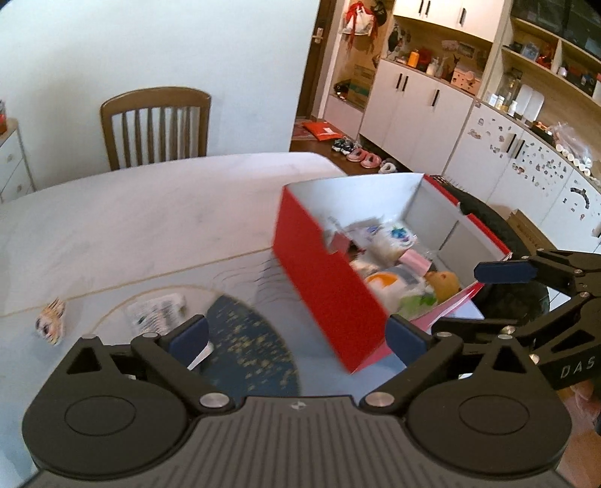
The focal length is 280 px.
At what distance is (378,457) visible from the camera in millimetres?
41

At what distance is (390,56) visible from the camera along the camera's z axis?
6.549ft

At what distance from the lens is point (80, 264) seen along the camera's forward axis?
30.7cm

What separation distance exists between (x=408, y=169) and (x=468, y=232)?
1.956m

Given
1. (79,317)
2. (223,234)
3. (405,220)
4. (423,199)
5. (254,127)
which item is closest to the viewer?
(79,317)

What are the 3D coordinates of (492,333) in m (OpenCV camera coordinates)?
(0.108, 0.046, 0.123)

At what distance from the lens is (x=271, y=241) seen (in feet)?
1.347

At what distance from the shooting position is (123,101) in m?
0.798

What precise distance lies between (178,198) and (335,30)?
2.876 metres

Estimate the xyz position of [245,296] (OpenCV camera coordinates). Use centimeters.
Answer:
(-6.4, 5.6, 33.4)

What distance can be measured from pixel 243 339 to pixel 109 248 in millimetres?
238

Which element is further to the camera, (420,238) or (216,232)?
(420,238)

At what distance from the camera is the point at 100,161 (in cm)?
93.4

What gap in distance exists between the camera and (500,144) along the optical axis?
1.368 m

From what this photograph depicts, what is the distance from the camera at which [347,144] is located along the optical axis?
97.29 inches

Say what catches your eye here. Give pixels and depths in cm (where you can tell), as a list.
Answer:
- box [322,285]: 29.4 cm
- yellow-orange soft toy [443,282]: 34.1 cm
- printed white packet [156,310]: 29.3 cm
- pale marbled table [150,210]: 40.7 cm
- small striped scrap [50,319]

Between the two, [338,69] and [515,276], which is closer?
[515,276]

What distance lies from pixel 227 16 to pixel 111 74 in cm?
49.0
